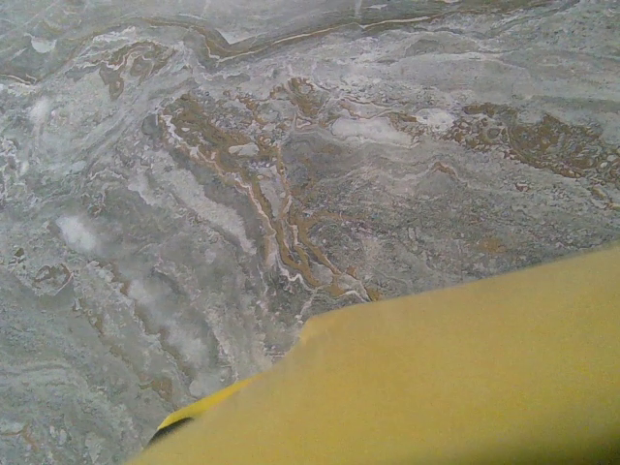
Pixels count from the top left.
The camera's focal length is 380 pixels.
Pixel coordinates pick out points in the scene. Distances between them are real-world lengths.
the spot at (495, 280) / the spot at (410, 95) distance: 9.7 centimeters
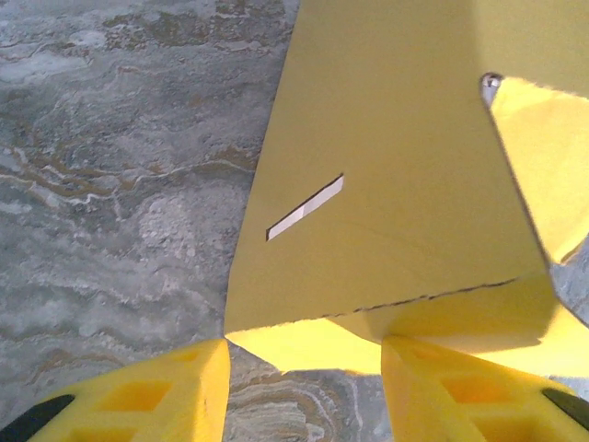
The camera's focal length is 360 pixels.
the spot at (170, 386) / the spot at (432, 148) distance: 7.0 centimeters
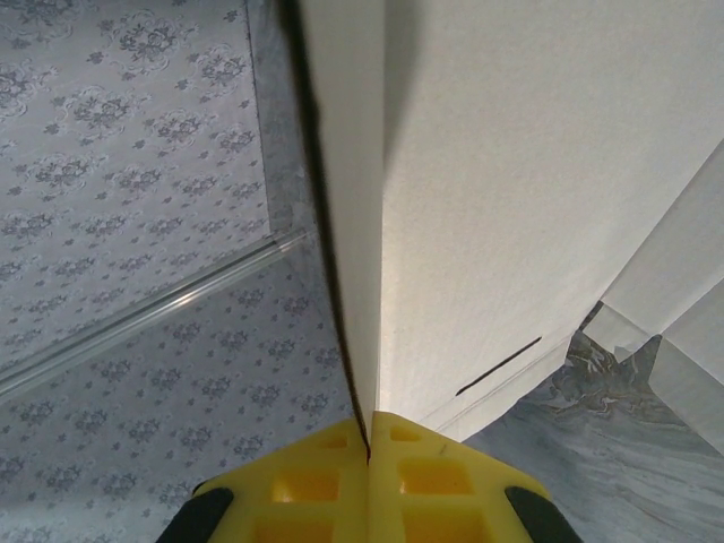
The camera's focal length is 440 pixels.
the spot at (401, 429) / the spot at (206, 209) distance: 64.7 centimeters
